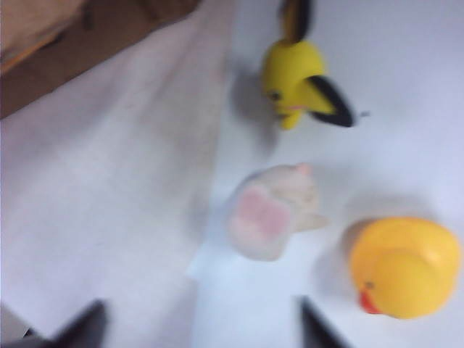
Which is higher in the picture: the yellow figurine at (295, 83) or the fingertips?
In the picture, the yellow figurine at (295, 83) appears higher than the fingertips.
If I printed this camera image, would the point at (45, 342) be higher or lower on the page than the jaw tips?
The point at (45, 342) is lower in the camera image.
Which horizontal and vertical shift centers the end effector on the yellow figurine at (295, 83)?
The gripper is lined up with the yellow figurine at (295, 83) once it moves 3.3 centimetres right and 4.0 centimetres up.
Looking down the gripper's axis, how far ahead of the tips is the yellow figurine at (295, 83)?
The gripper's remaining advance to be level with the yellow figurine at (295, 83) is 8.2 centimetres.
